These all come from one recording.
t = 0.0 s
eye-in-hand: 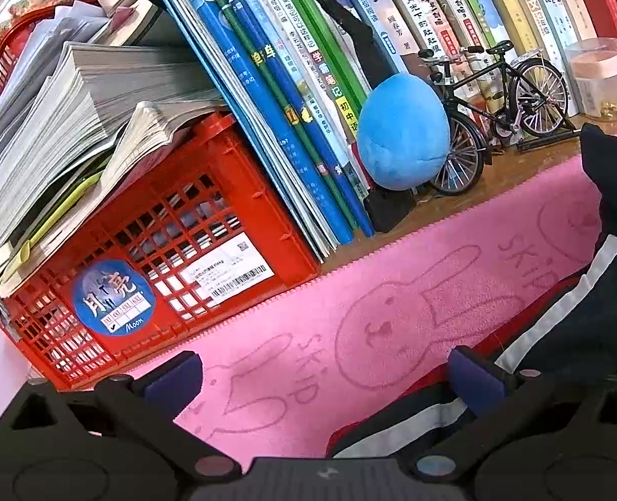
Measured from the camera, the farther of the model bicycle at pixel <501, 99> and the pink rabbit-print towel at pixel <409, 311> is the model bicycle.
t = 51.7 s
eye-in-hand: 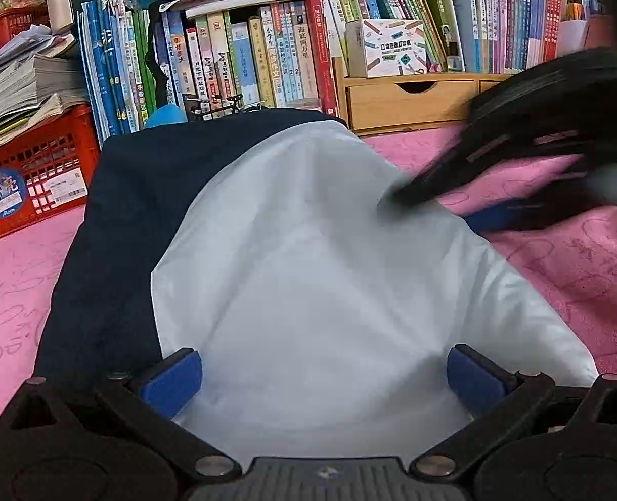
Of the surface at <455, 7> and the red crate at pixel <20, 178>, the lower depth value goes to the red crate at pixel <20, 178>.
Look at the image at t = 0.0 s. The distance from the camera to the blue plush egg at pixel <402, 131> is 23 centimetres.
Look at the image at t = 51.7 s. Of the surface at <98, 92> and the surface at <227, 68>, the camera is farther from the surface at <227, 68>.
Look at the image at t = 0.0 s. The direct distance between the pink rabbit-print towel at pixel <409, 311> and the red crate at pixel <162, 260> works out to 20 centimetres.
